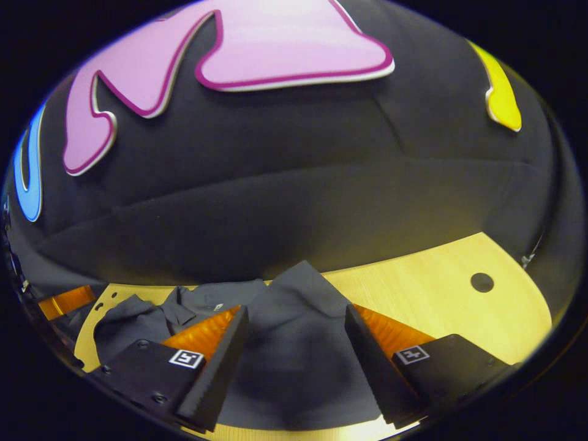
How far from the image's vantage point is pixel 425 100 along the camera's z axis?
5.07 inches

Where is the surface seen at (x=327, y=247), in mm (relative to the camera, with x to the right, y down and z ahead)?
(51, 46, 294)

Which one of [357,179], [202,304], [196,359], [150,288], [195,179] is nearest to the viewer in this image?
[196,359]

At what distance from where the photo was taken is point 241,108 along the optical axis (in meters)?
0.130

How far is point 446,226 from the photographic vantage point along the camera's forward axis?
29.5cm

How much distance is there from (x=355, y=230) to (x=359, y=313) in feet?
0.545

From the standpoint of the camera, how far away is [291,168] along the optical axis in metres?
0.183

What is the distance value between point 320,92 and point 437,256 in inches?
16.16

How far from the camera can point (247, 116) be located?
0.137 meters

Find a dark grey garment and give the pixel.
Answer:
(292, 331)

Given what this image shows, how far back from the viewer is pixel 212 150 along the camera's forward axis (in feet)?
0.510

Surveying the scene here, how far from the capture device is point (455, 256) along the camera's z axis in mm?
315

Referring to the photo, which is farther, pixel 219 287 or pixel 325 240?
pixel 219 287

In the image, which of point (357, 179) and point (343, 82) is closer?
point (343, 82)

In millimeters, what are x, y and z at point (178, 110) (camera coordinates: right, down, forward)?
(-96, -106, 119)

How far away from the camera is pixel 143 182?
164 millimetres

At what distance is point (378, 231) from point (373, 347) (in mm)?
228

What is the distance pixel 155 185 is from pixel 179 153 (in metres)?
0.054
